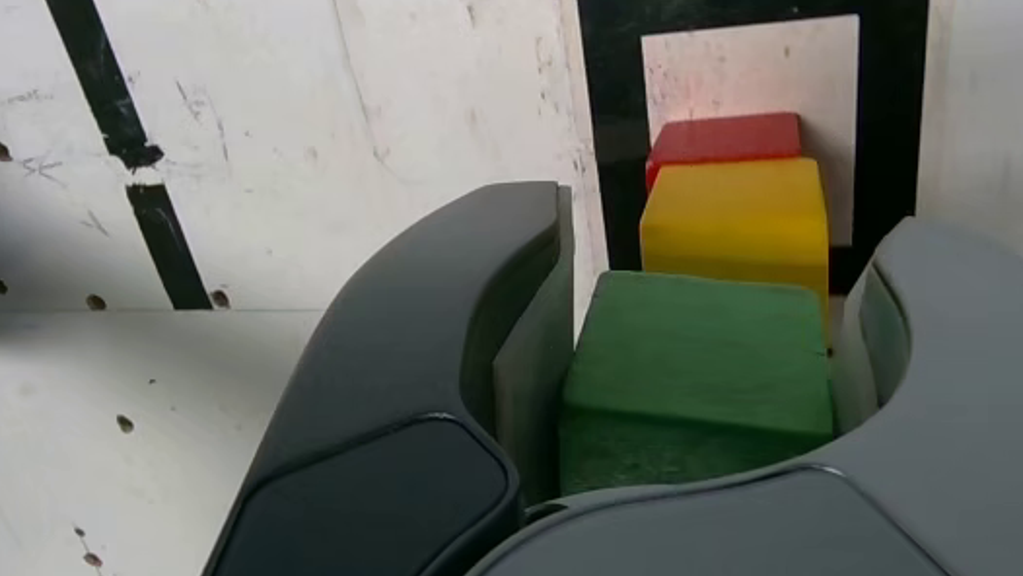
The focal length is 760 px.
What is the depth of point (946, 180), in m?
0.22
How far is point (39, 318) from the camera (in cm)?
34.3
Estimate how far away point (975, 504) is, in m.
0.06
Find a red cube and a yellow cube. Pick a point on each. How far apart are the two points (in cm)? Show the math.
Red cube: pixel (724, 135), depth ≈ 21.4 cm
Yellow cube: pixel (732, 224), depth ≈ 16.6 cm
Difference in the image plane ≈ 3.1 cm
Depth difference = 21.4 - 16.6 = 4.8 cm
Distance = sqrt(difference in the image plane^2 + depth difference^2) = sqrt(3.1^2 + 4.8^2) = 5.7 cm
